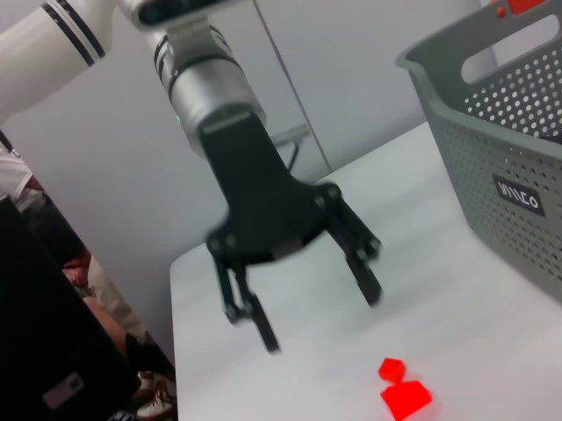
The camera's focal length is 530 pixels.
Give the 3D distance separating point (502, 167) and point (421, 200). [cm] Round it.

Somewhere around 26 centimetres.

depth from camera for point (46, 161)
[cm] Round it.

Around 76 centimetres.

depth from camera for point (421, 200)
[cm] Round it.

65 centimetres, roughly.

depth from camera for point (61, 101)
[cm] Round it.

Depth: 73 centimetres.

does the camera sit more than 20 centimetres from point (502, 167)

Yes

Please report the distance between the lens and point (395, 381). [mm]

Its depth is about 425 millimetres.

